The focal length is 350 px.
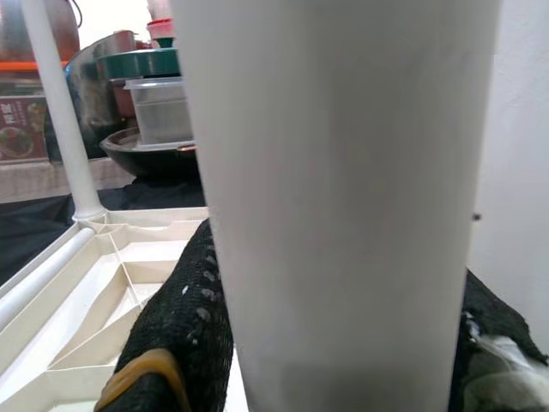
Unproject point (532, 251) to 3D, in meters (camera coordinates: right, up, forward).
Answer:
(0.208, -0.040, 0.280)

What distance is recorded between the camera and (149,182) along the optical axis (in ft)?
2.579

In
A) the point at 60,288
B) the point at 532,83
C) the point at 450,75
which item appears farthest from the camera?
the point at 60,288

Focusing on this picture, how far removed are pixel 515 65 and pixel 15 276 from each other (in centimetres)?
55.2

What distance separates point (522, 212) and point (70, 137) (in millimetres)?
583

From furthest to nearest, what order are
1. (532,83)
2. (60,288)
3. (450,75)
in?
(60,288) → (532,83) → (450,75)

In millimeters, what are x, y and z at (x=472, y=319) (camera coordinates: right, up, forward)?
(36, -21, 63)

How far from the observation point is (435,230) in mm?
55

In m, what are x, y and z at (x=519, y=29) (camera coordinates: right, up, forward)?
(0.185, 0.131, 0.264)

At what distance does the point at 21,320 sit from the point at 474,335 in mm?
435

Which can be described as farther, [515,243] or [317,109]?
[515,243]

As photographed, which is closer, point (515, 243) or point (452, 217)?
point (452, 217)

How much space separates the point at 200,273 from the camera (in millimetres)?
68

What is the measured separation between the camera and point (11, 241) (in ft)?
1.841

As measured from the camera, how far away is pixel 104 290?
387 millimetres

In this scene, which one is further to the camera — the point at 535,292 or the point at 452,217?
the point at 535,292

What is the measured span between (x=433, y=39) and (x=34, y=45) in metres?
0.584

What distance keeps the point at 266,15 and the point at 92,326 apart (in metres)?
0.382

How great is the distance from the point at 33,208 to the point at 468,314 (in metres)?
0.813

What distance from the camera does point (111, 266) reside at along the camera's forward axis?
0.467 meters

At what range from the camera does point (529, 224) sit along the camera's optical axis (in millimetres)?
279

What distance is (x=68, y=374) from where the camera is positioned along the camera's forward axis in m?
0.282

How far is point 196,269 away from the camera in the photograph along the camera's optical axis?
6.9cm
